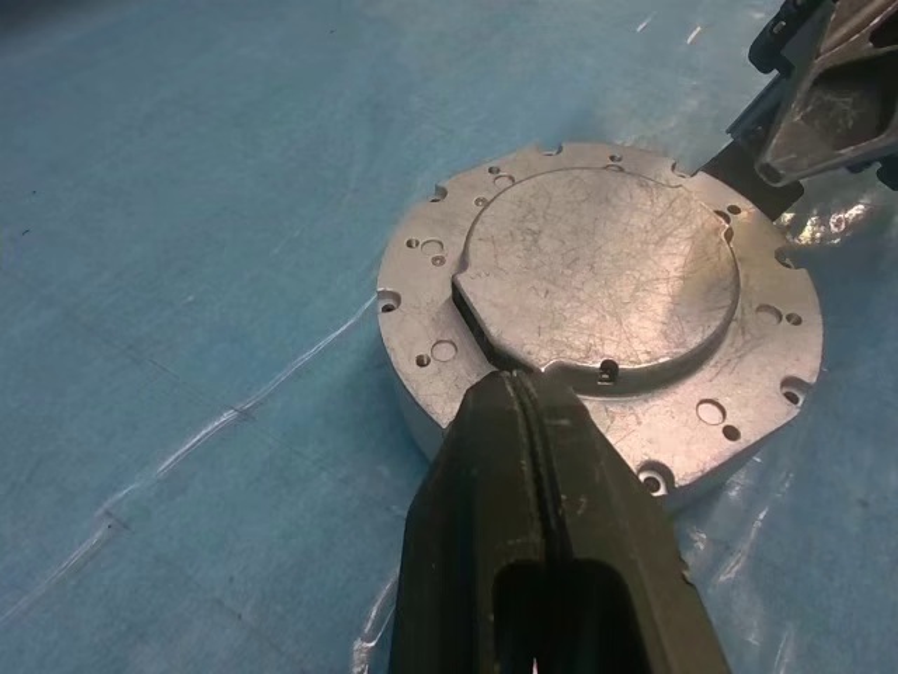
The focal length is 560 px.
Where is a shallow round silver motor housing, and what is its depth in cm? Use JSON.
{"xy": [606, 270], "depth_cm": 11.7}
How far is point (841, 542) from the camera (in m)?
0.123
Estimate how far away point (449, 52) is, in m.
0.258
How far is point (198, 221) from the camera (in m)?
0.192
